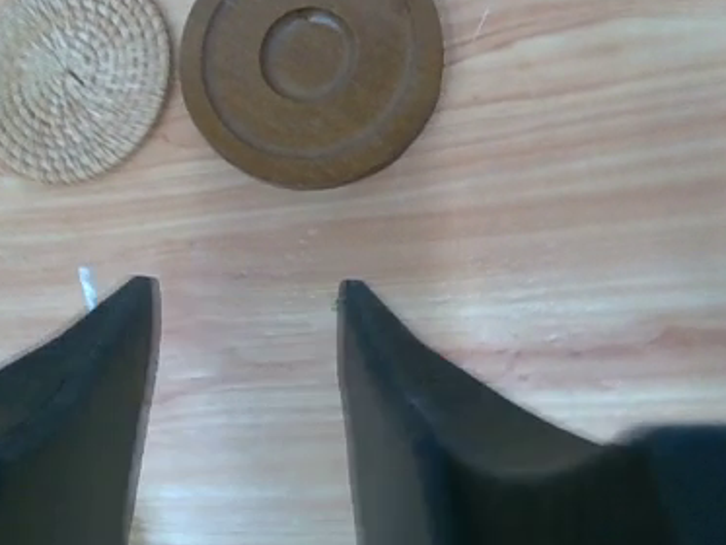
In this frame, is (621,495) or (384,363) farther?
(384,363)

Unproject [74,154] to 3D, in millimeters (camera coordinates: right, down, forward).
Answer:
(-126, -51, 317)

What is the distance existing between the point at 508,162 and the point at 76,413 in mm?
241

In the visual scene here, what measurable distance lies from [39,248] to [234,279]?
9.2 centimetres

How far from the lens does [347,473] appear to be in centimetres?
30.4

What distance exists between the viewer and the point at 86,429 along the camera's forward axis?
0.090 metres

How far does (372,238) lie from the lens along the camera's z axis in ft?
1.004

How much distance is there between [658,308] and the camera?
29.2 cm

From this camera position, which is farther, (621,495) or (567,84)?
(567,84)

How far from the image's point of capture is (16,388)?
8.8cm

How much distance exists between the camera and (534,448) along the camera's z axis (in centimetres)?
7.4

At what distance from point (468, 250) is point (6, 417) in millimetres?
237

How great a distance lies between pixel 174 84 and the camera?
31.9 cm

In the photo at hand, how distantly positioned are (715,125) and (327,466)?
195mm

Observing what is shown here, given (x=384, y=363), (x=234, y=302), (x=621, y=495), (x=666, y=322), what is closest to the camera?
(x=621, y=495)

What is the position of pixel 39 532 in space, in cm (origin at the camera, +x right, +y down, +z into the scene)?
(-3.1, 2.5, 7.3)

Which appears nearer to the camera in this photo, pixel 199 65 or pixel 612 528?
pixel 612 528

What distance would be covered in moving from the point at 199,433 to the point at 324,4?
0.183 m

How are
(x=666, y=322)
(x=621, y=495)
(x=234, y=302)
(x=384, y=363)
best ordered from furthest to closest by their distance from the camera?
(x=234, y=302) → (x=666, y=322) → (x=384, y=363) → (x=621, y=495)

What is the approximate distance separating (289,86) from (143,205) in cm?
8.1

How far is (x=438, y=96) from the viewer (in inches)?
11.92

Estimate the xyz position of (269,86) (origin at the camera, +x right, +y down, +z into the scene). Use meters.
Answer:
(-0.039, -0.077, 0.306)

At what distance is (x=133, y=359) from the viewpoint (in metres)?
0.117
